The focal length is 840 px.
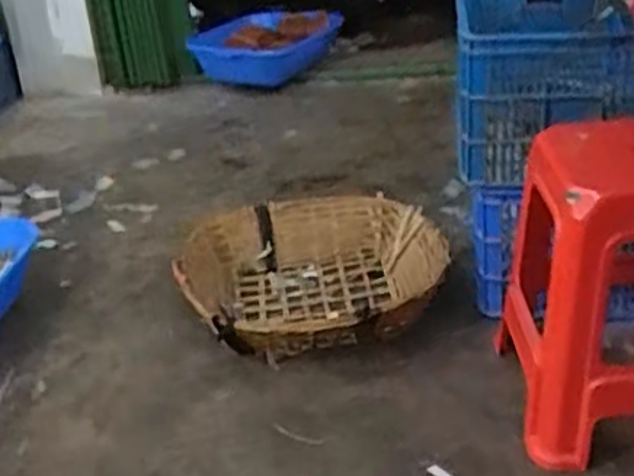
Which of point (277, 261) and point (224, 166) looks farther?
point (224, 166)

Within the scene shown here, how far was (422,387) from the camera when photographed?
1.664m

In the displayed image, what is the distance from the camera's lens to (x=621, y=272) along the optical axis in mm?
1727

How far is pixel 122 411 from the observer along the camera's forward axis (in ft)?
5.511

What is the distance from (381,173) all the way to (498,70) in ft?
3.777

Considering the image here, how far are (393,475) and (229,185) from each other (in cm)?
150.2

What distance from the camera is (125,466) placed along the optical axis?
155.5cm

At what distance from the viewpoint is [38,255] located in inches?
89.88

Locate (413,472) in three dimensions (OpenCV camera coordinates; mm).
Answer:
(166, 405, 1474)

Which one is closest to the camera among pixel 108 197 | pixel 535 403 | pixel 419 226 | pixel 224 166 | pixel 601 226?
pixel 601 226

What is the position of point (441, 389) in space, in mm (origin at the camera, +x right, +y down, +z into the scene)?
(240, 293, 1651)

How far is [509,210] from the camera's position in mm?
1697

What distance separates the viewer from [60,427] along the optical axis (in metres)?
1.685

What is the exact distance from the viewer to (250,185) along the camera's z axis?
9.056ft

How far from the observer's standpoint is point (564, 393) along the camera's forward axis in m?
1.395

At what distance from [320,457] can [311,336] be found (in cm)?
27.2

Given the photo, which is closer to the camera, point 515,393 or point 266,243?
point 515,393

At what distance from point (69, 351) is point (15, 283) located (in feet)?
1.024

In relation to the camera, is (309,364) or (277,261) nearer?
(309,364)

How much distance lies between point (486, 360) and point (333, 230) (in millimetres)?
575

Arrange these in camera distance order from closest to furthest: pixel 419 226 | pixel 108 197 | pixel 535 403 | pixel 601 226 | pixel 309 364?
pixel 601 226 → pixel 535 403 → pixel 309 364 → pixel 419 226 → pixel 108 197

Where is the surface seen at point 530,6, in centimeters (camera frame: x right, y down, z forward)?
(48.1, -52.4, 191.4)

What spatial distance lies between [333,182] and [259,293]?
57.1cm
